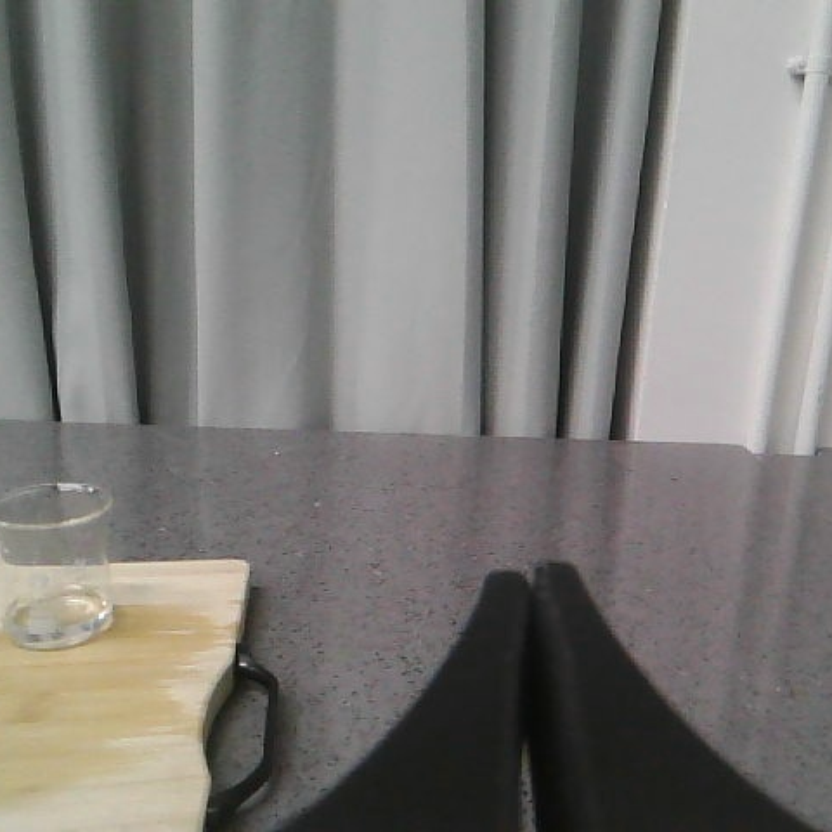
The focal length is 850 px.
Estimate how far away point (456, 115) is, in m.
0.716
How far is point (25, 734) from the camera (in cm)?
32.2
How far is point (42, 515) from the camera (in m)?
0.394
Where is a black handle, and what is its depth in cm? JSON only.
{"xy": [229, 798], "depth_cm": 30.7}
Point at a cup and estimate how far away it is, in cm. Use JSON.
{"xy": [49, 527], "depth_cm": 36.2}
